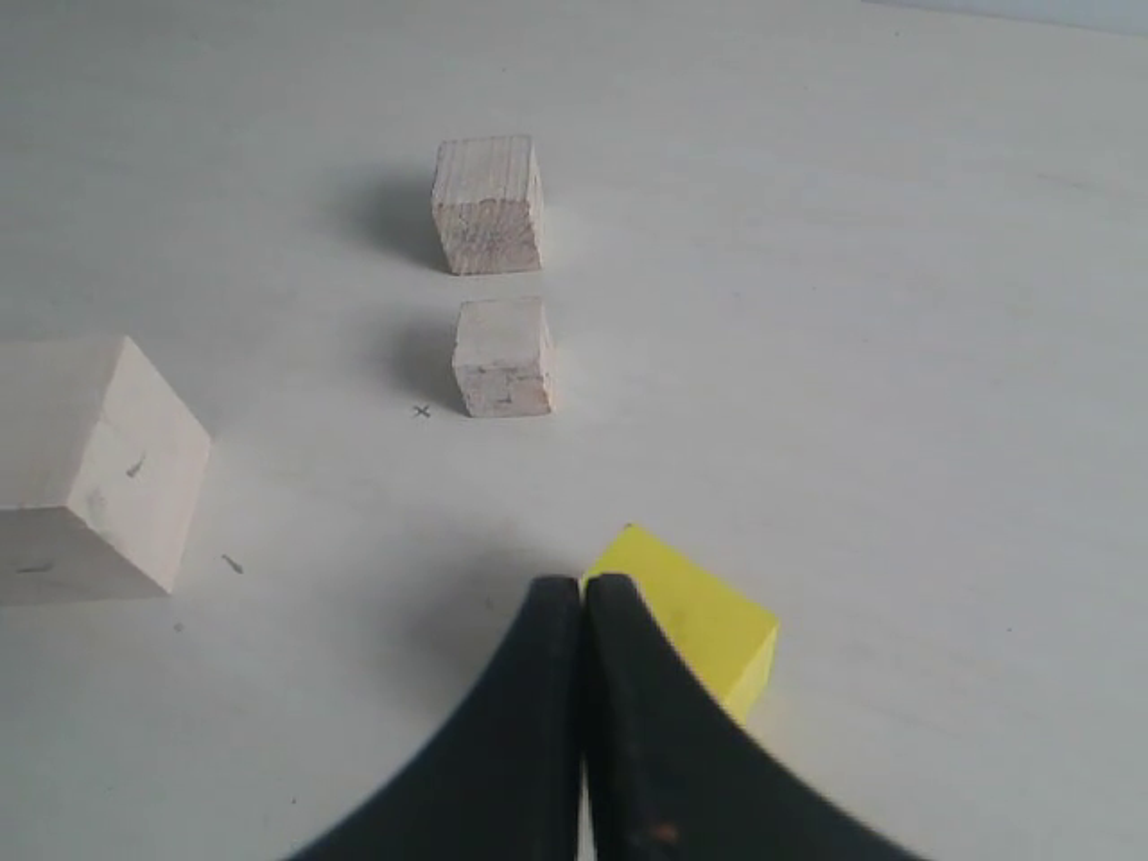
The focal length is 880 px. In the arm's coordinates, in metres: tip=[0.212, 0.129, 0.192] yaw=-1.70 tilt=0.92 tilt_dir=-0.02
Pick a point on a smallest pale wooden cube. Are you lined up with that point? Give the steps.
Smallest pale wooden cube: pixel (504, 348)
Going straight down, the gripper lands at: (646, 831)
Error right in the image ≈ -0.054 m
Error up in the image ≈ 0.188 m
Image right, in the arm's axes = (cos(yaw), sin(yaw)) = (cos(-1.70), sin(-1.70)) = (-0.129, -0.992)
Image up, in the arm's axes = (-sin(yaw), cos(yaw)) = (0.992, -0.129)
Move = error right × image right + error up × image up = -0.054 × (-0.129, -0.992) + 0.188 × (0.992, -0.129) = (0.193, 0.029) m
Goal = tip + move = (0.212, 0.129) + (0.193, 0.029) = (0.405, 0.158) m
Length of the move = √(0.193² + 0.029²) = 0.195 m
Lined up (within 0.02 m)? 0.195 ≥ 0.02, so no
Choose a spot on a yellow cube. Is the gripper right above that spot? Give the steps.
Yellow cube: pixel (723, 635)
Going straight down, the gripper lands at: (646, 831)
Error right in the image ≈ 0.028 m
Error up in the image ≈ 0.048 m
Image right, in the arm's axes = (cos(yaw), sin(yaw)) = (cos(-1.70), sin(-1.70)) = (-0.129, -0.992)
Image up, in the arm's axes = (-sin(yaw), cos(yaw)) = (0.992, -0.129)
Move = error right × image right + error up × image up = 0.028 × (-0.129, -0.992) + 0.048 × (0.992, -0.129) = (0.044, -0.034) m
Goal = tip + move = (0.212, 0.129) + (0.044, -0.034) = (0.256, 0.095) m
Length of the move = √(0.044² + (-0.034)²) = 0.056 m
Lined up (within 0.02 m)? 0.056 ≥ 0.02, so no
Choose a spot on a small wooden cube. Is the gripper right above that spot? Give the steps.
Small wooden cube: pixel (488, 187)
Going straight down, the gripper lands at: (646, 831)
Error right in the image ≈ -0.065 m
Error up in the image ≈ 0.280 m
Image right, in the arm's axes = (cos(yaw), sin(yaw)) = (cos(-1.70), sin(-1.70)) = (-0.129, -0.992)
Image up, in the arm's axes = (-sin(yaw), cos(yaw)) = (0.992, -0.129)
Move = error right × image right + error up × image up = -0.065 × (-0.129, -0.992) + 0.280 × (0.992, -0.129) = (0.286, 0.028) m
Goal = tip + move = (0.212, 0.129) + (0.286, 0.028) = (0.498, 0.157) m
Length of the move = √(0.286² + 0.028²) = 0.287 m
Lined up (within 0.02 m)? 0.287 ≥ 0.02, so no
